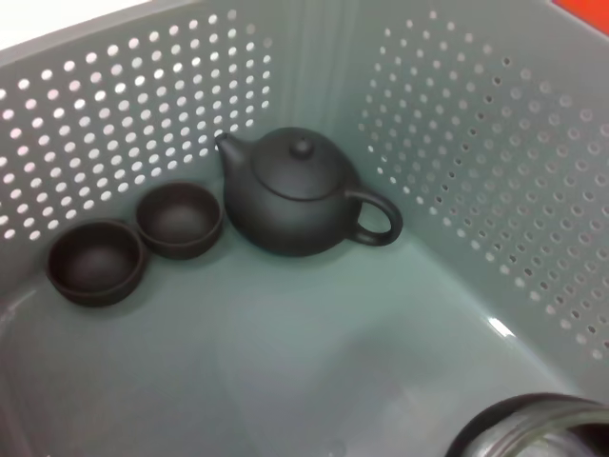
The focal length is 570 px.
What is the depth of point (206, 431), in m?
0.277
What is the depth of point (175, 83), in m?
0.302
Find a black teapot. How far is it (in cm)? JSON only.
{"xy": [295, 194], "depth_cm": 31.4}
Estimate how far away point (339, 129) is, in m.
0.356
